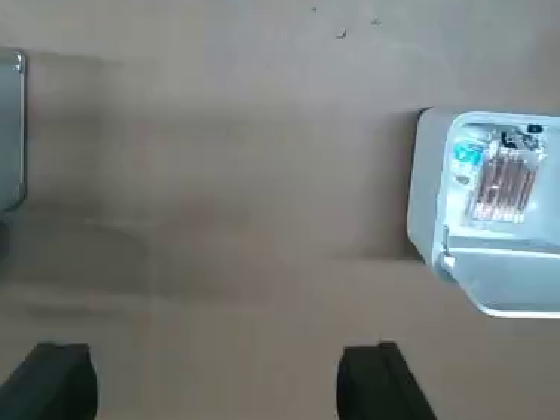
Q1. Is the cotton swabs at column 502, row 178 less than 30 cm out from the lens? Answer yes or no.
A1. no

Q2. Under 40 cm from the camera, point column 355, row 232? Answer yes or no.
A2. no

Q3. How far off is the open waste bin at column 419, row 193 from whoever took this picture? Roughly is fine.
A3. 56 cm

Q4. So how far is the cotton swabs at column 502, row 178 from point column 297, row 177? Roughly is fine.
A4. 21 cm

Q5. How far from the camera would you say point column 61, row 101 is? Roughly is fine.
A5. 57 cm

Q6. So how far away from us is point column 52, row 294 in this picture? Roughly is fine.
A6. 62 cm

